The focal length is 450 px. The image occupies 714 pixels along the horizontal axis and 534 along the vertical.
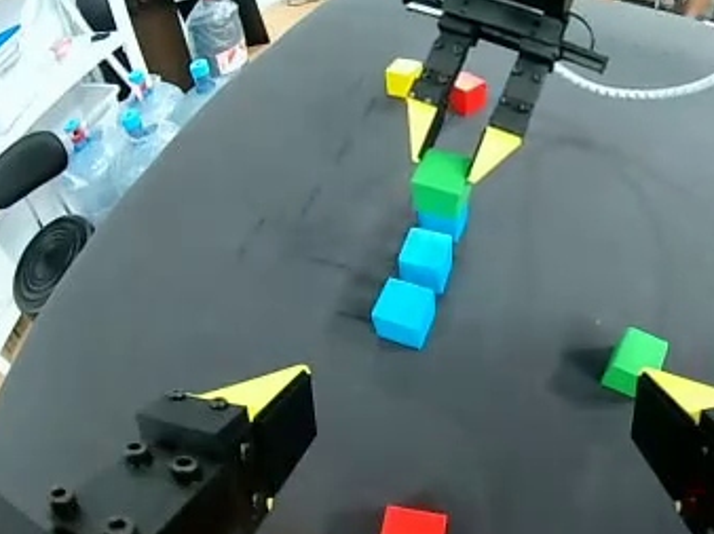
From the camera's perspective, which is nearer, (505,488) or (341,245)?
(505,488)

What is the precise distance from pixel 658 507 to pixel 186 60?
2142mm

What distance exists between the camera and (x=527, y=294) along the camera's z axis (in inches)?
11.47

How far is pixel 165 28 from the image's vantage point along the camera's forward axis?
1.593 meters

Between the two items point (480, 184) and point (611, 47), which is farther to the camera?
point (611, 47)

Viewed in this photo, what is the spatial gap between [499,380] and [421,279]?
84 mm

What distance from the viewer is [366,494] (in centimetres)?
23.6

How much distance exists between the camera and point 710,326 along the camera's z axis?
241mm

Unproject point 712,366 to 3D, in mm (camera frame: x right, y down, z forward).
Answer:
(233, 78, 225)

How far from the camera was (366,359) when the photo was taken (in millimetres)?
286

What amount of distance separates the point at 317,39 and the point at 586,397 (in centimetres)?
55.7

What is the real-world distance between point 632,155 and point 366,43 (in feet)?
1.221

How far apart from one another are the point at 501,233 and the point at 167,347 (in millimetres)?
272

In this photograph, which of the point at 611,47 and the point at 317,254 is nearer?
the point at 317,254

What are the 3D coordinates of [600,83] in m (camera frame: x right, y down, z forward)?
(0.274, -0.211, 0.423)

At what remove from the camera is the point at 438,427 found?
0.826 feet

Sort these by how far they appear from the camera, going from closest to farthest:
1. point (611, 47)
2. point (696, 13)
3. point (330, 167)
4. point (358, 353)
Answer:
point (358, 353) → point (330, 167) → point (611, 47) → point (696, 13)

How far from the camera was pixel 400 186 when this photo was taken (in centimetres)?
37.3

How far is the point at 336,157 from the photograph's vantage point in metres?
0.407

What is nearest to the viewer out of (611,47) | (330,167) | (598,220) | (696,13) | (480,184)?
(598,220)

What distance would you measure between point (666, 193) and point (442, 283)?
224 millimetres

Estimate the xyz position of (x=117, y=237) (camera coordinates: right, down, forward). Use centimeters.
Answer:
(-24.1, -2.1, 39.6)

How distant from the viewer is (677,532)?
0.175 meters
